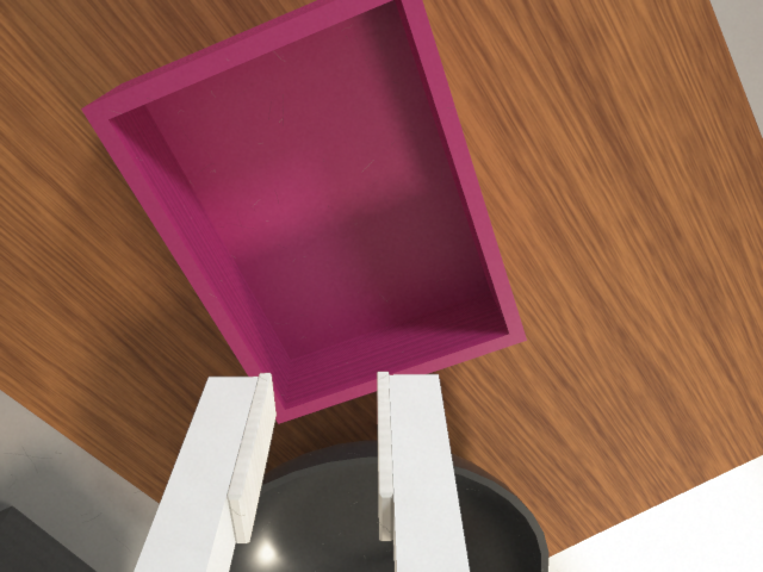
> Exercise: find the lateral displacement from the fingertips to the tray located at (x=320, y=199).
Estimate: 0.007 m to the left.
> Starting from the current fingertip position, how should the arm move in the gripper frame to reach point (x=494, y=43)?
Should be 0.044 m to the right, 0.053 m up and 0.088 m forward.
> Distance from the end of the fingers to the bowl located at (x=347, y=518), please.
About 0.160 m from the bowl located at (x=347, y=518).
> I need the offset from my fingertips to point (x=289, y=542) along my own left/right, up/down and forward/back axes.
About 0.028 m to the left, 0.149 m down and 0.082 m forward.
